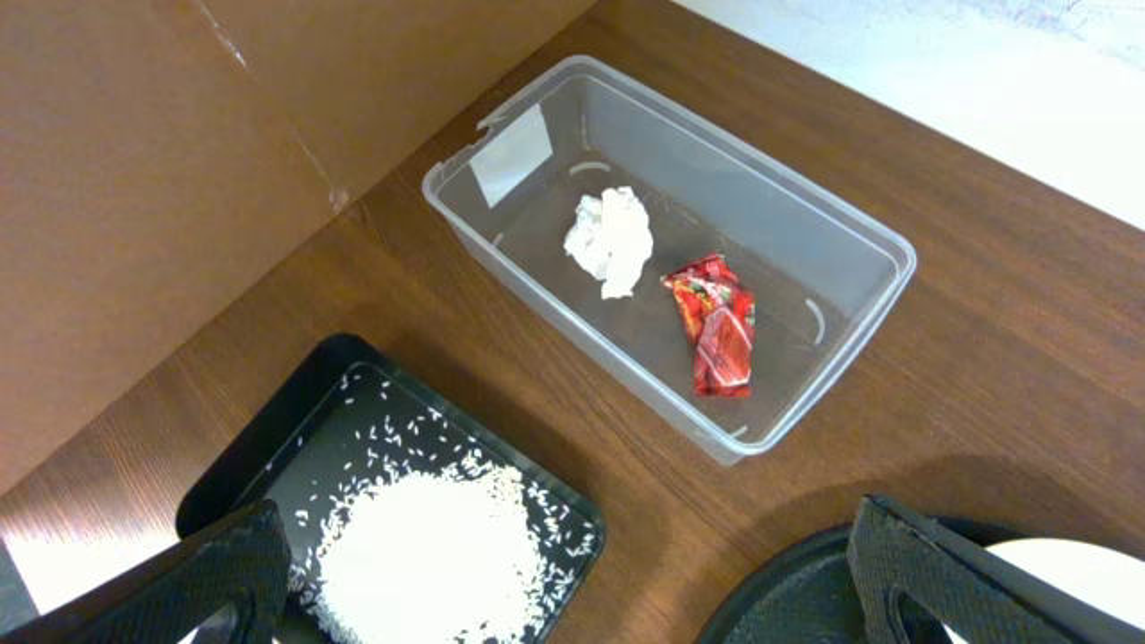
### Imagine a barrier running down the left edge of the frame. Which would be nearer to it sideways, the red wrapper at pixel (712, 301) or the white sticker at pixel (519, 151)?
the white sticker

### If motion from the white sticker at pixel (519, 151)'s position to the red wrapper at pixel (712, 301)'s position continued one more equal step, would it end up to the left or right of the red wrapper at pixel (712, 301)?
right

